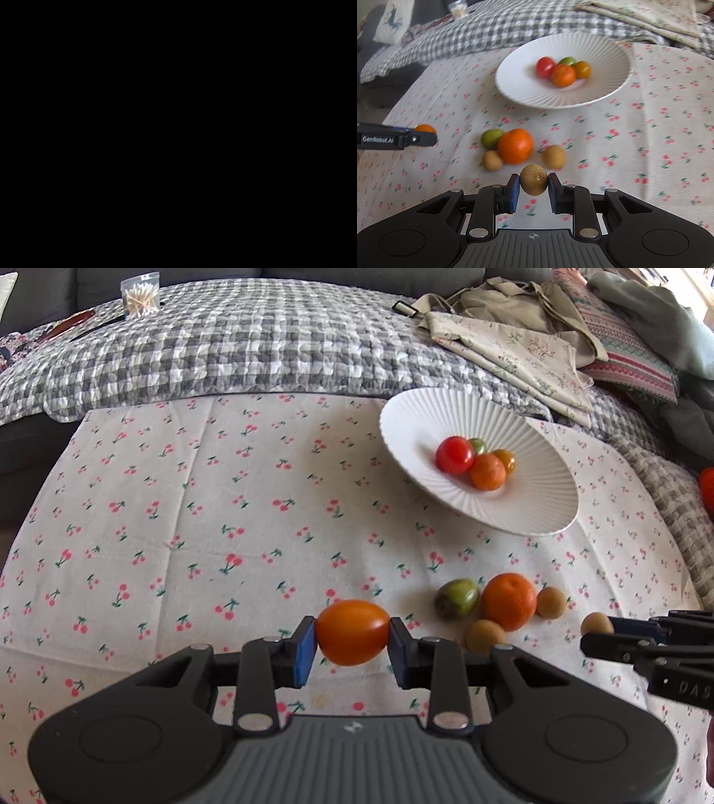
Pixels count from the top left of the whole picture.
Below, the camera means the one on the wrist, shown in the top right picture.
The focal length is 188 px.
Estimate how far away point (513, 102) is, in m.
0.299
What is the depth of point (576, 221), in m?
0.064
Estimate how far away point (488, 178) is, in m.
0.224
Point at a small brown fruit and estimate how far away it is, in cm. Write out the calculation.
Position in the image: (534, 179)
Edges: (533, 164), (533, 196)
Apparent size = 196 − 164 = 32 px
Real size ≈ 2.4 cm
Distance = focal length × real size ÷ apparent size = 188 × 2.4 ÷ 32 = 14.1 cm
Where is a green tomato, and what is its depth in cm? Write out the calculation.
Position in the image: (491, 137)
Edges: (485, 148), (495, 128)
Apparent size = √((495 − 485)² + (148 − 128)²) = 22 px
Real size ≈ 3.0 cm
Distance = focal length × real size ÷ apparent size = 188 × 3.0 ÷ 22 = 25.6 cm
